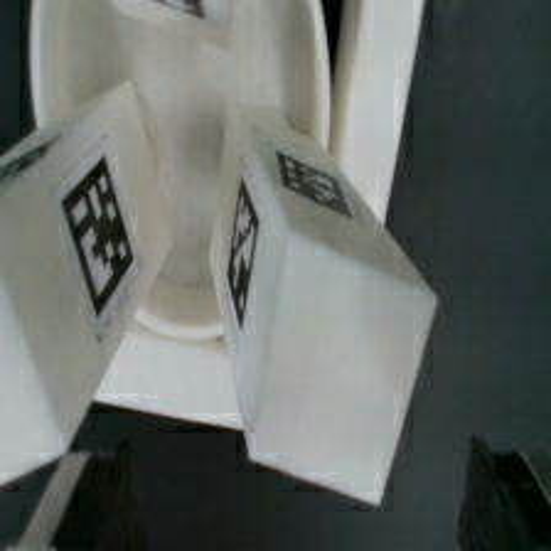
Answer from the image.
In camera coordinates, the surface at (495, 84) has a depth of 6.7 in.
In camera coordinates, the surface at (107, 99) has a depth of 4.8 in.
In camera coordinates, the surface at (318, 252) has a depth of 3.3 in.
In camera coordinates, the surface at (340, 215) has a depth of 4.0 in.
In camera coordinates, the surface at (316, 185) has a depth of 4.3 in.
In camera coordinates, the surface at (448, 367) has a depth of 8.0 in.
